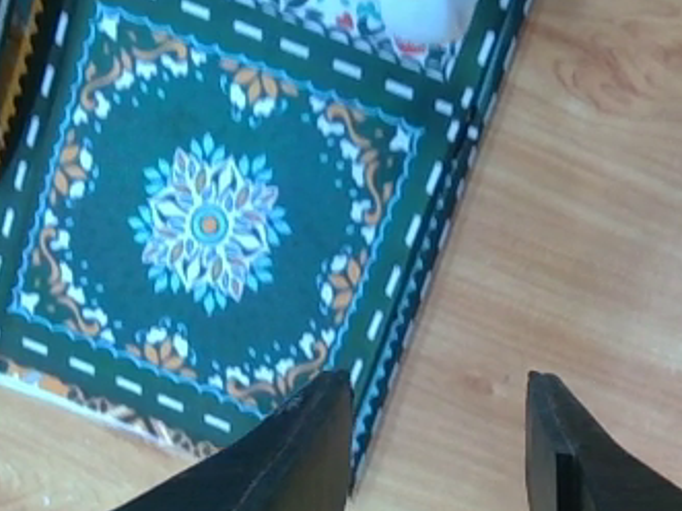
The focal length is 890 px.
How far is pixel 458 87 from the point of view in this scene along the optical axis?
0.247 metres

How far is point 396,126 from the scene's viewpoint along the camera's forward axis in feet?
0.832

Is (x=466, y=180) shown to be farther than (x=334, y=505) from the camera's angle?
Yes

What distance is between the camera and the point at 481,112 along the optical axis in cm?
24.8

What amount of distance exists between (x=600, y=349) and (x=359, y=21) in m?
0.118

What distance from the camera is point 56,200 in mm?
287

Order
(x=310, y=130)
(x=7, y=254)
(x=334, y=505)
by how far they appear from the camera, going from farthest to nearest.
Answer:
(x=7, y=254) > (x=310, y=130) > (x=334, y=505)

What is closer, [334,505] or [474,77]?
[334,505]

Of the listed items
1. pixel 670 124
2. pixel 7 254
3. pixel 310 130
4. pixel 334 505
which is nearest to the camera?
pixel 334 505

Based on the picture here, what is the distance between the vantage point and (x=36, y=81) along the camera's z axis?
0.921 feet

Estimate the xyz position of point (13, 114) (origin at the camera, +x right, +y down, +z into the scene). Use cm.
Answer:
(-9.7, -4.2, 28.4)

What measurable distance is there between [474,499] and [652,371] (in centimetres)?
7.0

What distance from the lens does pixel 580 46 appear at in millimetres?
243

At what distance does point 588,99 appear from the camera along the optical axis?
0.805 ft

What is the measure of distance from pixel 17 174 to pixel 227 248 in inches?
2.71

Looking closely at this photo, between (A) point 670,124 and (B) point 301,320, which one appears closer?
(A) point 670,124

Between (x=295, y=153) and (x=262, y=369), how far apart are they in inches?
2.65

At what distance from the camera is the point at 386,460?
28.2cm

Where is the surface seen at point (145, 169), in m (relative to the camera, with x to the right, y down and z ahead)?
(-0.057, -0.026, 0.279)

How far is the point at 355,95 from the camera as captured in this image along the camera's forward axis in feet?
0.847

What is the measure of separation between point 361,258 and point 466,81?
0.195 ft

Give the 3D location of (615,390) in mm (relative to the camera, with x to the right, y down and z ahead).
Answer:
(83, 41, 260)

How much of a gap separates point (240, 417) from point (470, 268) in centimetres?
8.7
